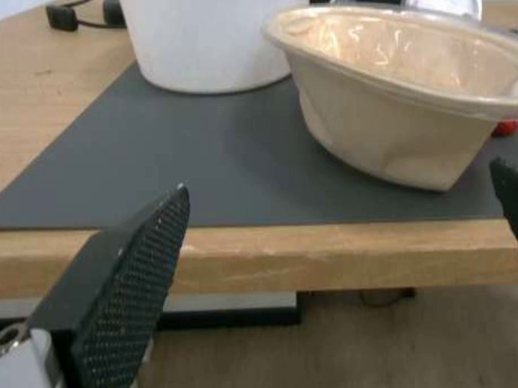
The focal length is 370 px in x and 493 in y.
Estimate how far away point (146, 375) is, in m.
0.981
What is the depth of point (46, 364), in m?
0.061
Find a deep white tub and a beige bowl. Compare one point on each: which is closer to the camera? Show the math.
Deep white tub: at (206, 14), depth ≈ 32.4 cm
Beige bowl: at (412, 93), depth ≈ 18.2 cm
Depths: 18.2 < 32.4
Closer to the camera: beige bowl
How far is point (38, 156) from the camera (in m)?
0.279
